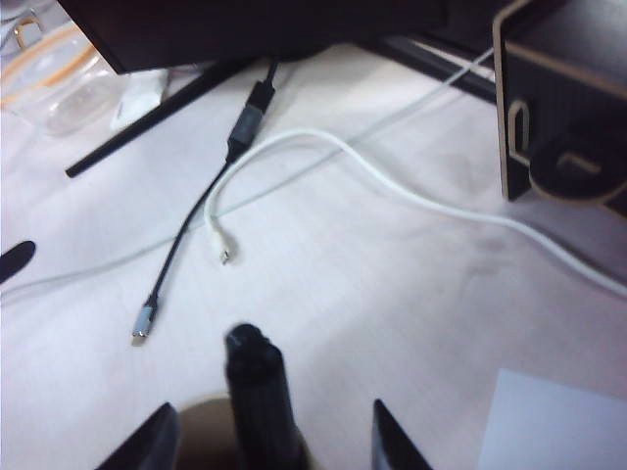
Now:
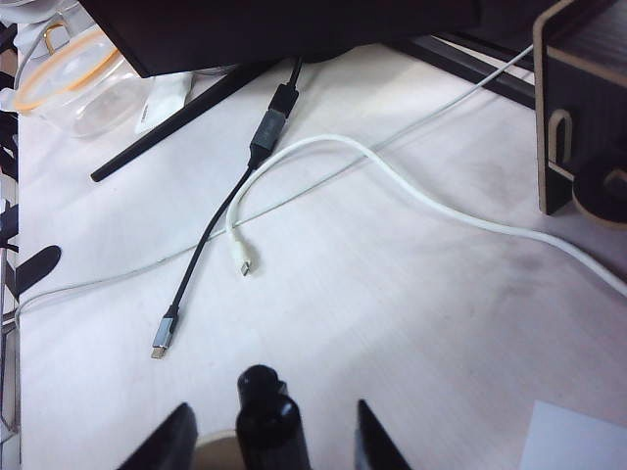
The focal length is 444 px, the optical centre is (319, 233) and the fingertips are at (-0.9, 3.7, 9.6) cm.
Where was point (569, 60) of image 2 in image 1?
[526, 54]
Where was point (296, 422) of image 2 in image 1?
[279, 365]
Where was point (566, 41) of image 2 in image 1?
[523, 38]
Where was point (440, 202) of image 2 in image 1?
[411, 191]
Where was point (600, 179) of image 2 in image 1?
[553, 163]
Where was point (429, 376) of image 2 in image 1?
[402, 351]
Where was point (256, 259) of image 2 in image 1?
[235, 249]
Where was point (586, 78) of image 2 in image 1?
[540, 72]
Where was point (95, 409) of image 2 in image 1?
[74, 398]
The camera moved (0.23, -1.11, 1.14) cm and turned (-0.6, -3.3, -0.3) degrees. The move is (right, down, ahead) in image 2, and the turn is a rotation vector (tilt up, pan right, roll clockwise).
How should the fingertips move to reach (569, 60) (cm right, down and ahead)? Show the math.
Same point in image 1: (526, 54)
Lens distortion: small
With the camera's turn undone = (526, 54) rotated by (0.6, 3.3, 0.3) degrees = (560, 44)
Parallax in y = 44 - 60 = -16 px
Pixels from centre = 44 - 233 = -189 px
Depth = (focal length · move down - pixels from centre · move ahead) / parallax = (444 · (-1.11) - (-189) · 1.14) / (-16) = (-492.84 - (-215.46)) / (-16) = -277.38 / (-16) = 17.3 cm
Right of the camera = (x - centre x) · depth / focal length = (569 - 319) · 17.3 / 444 = 9.7 cm
Down from the camera = (y - centre y) · depth / focal length = (60 - 233) · 17.3 / 444 = -6.7 cm
Offset = (right, down, depth) - fingertips = (9.7, -6.7, 17.3) - (-0.9, 3.7, 9.6) = (10.6, -10.4, 7.7) cm
Between the fingers? no
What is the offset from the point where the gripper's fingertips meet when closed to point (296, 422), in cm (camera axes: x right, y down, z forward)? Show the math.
Same point in image 1: (279, 365)
Lens distortion: small
With the camera's turn undone = (279, 365) rotated by (0.6, 3.3, 0.3) degrees = (304, 359)
Parallax in y = 359 - 422 = -63 px
Pixels from centre = 359 - 233 = 126 px
Depth = (focal length · move down - pixels from centre · move ahead) / parallax = (444 · (-1.11) - 126 · 1.14) / (-63) = (-492.84 - 143.64) / (-63) = -636.48 / (-63) = 10.1 cm
Right of the camera = (x - centre x) · depth / focal length = (296 - 319) · 10.1 / 444 = -0.5 cm
Down from the camera = (y - centre y) · depth / focal length = (422 - 233) · 10.1 / 444 = 4.3 cm
Offset = (right, down, depth) - fingertips = (-0.5, 4.3, 10.1) - (-0.9, 3.7, 9.6) = (0.4, 0.6, 0.5) cm
Between the fingers? yes
